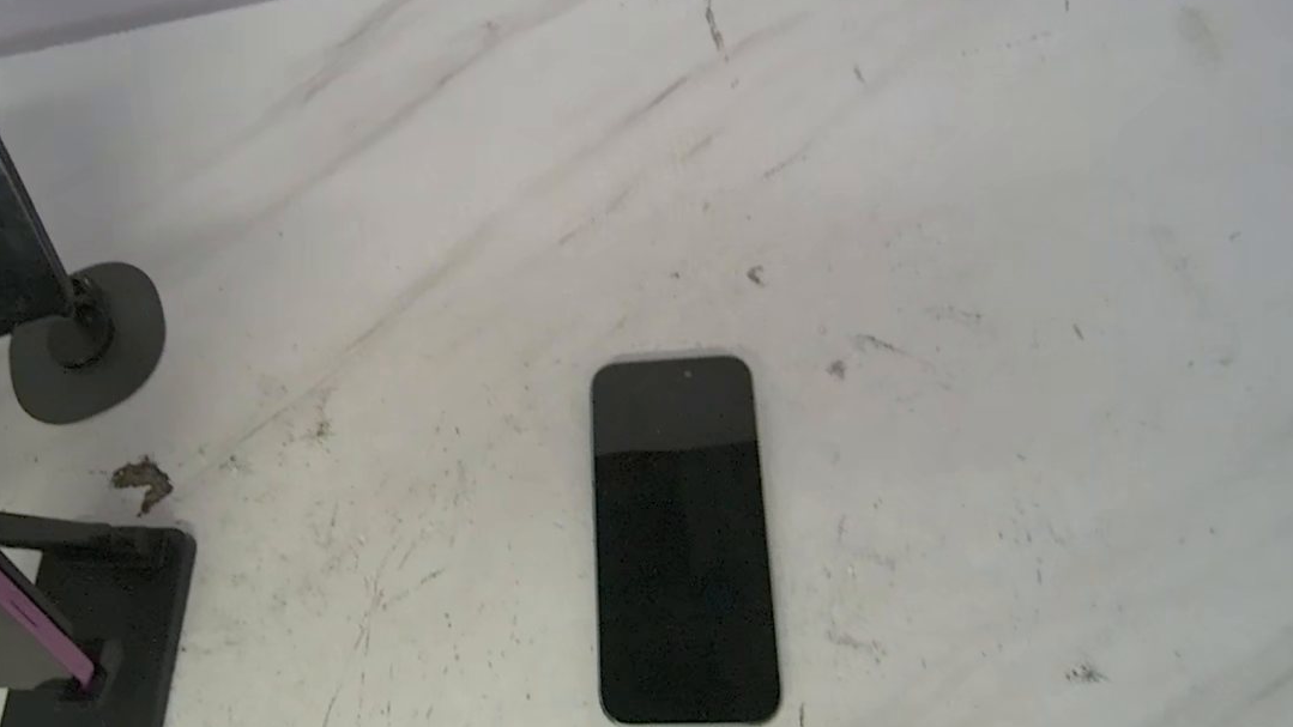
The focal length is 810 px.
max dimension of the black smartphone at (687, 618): 14 centimeters
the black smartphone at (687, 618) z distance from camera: 32 centimeters
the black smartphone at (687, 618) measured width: 7 centimeters
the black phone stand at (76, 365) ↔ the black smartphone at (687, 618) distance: 32 centimeters
